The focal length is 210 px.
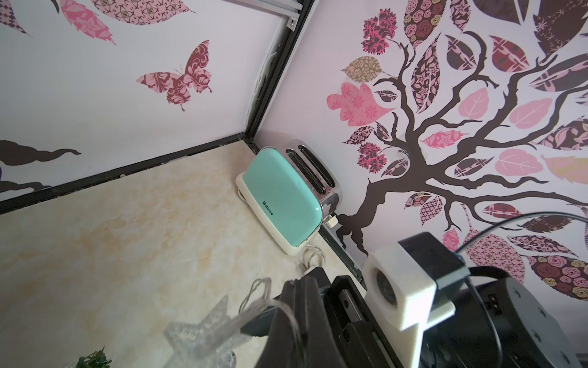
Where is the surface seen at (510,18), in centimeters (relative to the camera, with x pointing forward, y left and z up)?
(36.7, -38.3, 26.4)

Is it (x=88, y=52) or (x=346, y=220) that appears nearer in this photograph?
(x=88, y=52)

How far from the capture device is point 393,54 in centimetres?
48.7

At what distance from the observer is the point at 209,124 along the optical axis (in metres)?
0.69

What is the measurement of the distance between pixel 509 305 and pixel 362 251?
0.61 meters

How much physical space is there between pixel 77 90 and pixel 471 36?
0.75m

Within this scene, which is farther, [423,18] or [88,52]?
[423,18]

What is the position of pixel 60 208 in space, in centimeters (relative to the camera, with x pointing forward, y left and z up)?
(41.2, 47.2, -6.0)

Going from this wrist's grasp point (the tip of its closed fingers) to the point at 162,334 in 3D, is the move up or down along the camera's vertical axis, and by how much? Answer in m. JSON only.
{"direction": "down", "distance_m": 0.224}

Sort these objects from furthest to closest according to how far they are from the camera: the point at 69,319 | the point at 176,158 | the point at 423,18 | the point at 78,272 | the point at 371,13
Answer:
the point at 176,158
the point at 371,13
the point at 423,18
the point at 78,272
the point at 69,319

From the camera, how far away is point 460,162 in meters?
0.48

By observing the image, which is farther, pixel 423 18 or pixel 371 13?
pixel 371 13

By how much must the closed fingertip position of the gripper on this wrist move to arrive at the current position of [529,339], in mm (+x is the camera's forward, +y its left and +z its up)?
(46, -159, -54)

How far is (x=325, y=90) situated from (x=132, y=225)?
587 millimetres

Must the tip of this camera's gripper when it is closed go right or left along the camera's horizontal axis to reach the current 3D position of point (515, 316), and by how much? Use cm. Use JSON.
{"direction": "right", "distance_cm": 15.8}

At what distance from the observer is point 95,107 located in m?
0.41

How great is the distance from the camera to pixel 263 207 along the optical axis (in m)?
0.59

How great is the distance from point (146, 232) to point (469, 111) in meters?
0.75

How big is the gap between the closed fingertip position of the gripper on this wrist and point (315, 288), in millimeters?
13

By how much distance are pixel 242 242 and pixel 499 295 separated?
1.650 ft

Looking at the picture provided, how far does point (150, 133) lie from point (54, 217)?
0.814ft

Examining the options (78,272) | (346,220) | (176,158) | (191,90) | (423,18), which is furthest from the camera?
(346,220)

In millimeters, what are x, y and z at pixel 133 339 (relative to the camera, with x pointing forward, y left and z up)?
(360, 286, -267)

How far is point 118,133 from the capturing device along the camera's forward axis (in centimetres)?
48.4

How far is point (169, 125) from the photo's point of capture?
574mm

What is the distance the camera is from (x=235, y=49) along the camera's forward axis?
552 millimetres

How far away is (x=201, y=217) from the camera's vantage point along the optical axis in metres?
0.54
